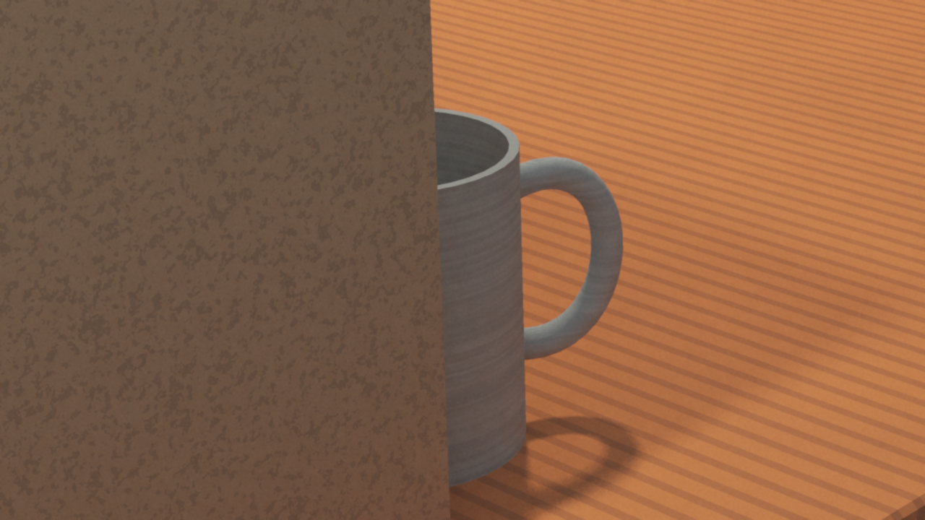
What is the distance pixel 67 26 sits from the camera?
49.0 centimetres

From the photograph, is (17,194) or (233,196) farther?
(233,196)

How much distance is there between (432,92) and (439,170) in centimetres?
13.2

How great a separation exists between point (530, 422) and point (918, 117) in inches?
13.00

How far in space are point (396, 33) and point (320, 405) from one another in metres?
0.096

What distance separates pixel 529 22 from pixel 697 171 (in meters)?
0.229

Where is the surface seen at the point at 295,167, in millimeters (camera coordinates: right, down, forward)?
(-40, -22, 541)

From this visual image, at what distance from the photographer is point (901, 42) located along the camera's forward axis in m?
1.055

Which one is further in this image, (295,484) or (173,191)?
(295,484)

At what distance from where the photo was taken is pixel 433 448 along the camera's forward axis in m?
0.597

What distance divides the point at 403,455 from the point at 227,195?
98mm

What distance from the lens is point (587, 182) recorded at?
2.229 feet

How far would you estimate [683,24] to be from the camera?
43.05 inches

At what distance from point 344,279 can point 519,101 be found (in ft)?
1.445

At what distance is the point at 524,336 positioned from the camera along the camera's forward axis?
2.270 ft

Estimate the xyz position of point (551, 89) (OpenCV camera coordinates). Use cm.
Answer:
(4.0, -7.6, 100.5)

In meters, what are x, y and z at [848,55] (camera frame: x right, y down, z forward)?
(0.179, -0.094, 1.038)

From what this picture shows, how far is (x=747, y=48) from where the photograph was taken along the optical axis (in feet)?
3.456

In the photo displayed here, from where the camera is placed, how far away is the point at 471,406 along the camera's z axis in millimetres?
653

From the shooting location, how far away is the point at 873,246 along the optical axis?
0.820 metres

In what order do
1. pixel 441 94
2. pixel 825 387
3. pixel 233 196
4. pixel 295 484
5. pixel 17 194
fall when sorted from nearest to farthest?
pixel 17 194 → pixel 233 196 → pixel 295 484 → pixel 825 387 → pixel 441 94

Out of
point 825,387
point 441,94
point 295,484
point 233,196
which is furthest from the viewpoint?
point 441,94

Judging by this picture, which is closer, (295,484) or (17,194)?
(17,194)
